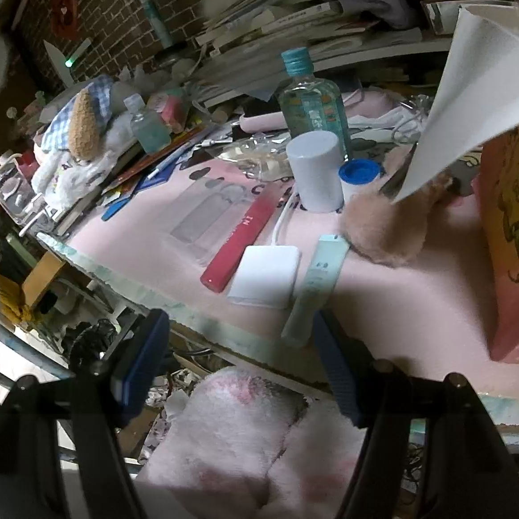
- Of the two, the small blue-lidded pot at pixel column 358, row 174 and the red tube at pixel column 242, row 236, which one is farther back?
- the red tube
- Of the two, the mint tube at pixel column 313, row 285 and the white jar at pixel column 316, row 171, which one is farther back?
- the white jar
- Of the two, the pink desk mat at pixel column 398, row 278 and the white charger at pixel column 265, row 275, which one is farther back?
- the white charger
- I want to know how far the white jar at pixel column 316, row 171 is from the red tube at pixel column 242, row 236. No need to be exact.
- around 7 centimeters
